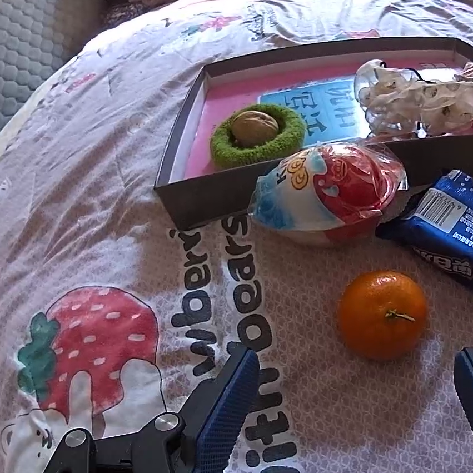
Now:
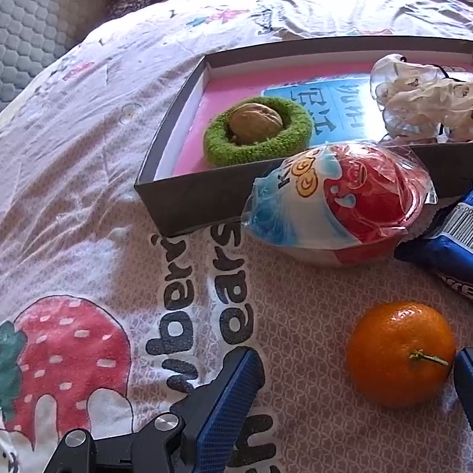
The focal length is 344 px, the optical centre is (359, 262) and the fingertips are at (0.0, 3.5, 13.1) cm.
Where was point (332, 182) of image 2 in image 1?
[320, 177]
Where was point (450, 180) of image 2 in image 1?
[427, 169]
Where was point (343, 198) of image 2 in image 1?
[329, 189]
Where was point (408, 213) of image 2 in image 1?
[383, 198]
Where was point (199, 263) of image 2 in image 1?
[213, 250]
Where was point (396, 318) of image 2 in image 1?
[375, 284]
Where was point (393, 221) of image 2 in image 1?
[371, 205]
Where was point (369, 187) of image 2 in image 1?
[349, 179]
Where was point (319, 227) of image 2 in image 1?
[311, 213]
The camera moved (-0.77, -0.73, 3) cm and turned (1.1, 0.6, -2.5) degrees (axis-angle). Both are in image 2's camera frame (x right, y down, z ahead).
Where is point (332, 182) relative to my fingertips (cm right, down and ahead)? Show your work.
In image 1: (320, 177)
Lens distortion: small
With the camera's turn undone = (320, 177) rotated by (-1.1, -0.6, 2.5) degrees = (320, 182)
Parallax in x = 320 - 332 = -12 px
Pixels from centre = 320 - 359 = -39 px
Depth = (focal length · move right - pixels from centre · move ahead) / parallax = (344 · (-0.77) - (-39) · 3) / (-12) = (-264.88 - (-117)) / (-12) = -147.88 / (-12) = 12.3 cm
Right of the camera = (x - centre x) · depth / focal length = (332 - 359) · 12.3 / 344 = -1.0 cm
Down from the camera = (y - centre y) · depth / focal length = (182 - 262) · 12.3 / 344 = -2.9 cm
From the fingertips = (right, down, depth) - fingertips = (-1.0, -2.9, 12.3) - (0.0, 3.5, 13.1) = (-1.0, -6.4, -0.8) cm
Between the fingers? no
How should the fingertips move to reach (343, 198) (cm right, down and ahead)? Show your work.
In image 1: (329, 189)
Lens distortion: small
With the camera's turn undone = (329, 189) rotated by (-1.1, -0.6, 2.5) degrees = (329, 194)
Parallax in x = 329 - 343 = -14 px
Pixels from centre = 329 - 359 = -30 px
Depth = (focal length · move right - pixels from centre · move ahead) / parallax = (344 · (-0.77) - (-30) · 3) / (-14) = (-264.88 - (-90)) / (-14) = -174.88 / (-14) = 12.5 cm
Right of the camera = (x - centre x) · depth / focal length = (343 - 359) · 12.5 / 344 = -0.6 cm
Down from the camera = (y - centre y) · depth / focal length = (198 - 262) · 12.5 / 344 = -2.3 cm
From the fingertips = (right, down, depth) - fingertips = (-0.6, -2.3, 12.5) - (0.0, 3.5, 13.1) = (-0.6, -5.8, -0.6) cm
Between the fingers? no
